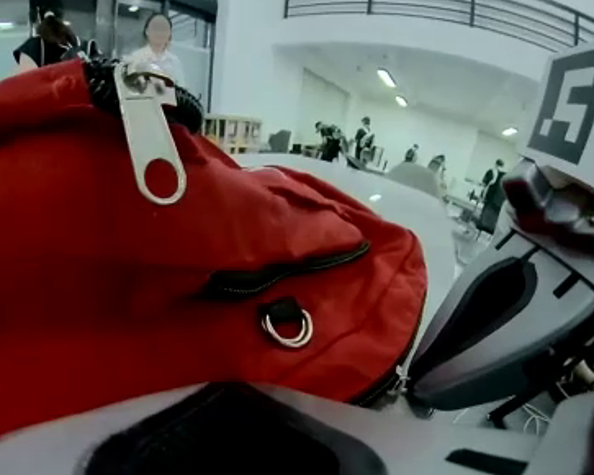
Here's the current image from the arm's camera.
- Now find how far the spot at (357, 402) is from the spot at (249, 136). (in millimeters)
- about 2939 mm
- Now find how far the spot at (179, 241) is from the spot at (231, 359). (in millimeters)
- about 61 mm
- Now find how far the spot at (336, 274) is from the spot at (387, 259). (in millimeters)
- about 65 mm
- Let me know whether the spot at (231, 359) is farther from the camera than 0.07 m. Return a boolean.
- true
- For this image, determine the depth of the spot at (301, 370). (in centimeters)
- about 12 cm
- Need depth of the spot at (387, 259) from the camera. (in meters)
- about 0.23 m
